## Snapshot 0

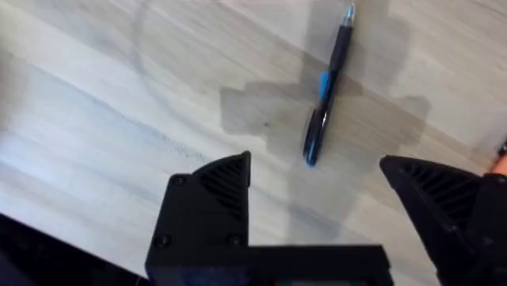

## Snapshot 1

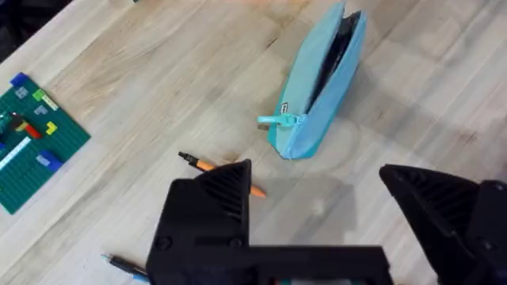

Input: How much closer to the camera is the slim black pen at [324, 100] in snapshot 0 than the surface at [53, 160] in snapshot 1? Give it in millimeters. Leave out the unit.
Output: 169
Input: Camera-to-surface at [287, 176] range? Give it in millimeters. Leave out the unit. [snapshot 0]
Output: 300
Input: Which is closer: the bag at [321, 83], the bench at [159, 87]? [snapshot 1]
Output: bag
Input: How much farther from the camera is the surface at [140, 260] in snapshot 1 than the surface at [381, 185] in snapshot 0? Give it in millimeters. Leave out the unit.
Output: 122
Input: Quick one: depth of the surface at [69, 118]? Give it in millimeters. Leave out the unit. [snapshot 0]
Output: 307
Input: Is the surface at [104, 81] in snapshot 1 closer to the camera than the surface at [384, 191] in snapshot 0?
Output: no
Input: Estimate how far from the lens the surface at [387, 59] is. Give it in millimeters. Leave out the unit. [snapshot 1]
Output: 471
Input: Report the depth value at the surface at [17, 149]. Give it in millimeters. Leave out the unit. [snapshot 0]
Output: 331
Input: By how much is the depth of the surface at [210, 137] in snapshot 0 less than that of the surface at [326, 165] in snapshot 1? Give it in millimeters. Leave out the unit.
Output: 143
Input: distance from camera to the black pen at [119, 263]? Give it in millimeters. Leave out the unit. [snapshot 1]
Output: 409
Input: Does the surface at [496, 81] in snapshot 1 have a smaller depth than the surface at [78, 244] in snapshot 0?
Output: no
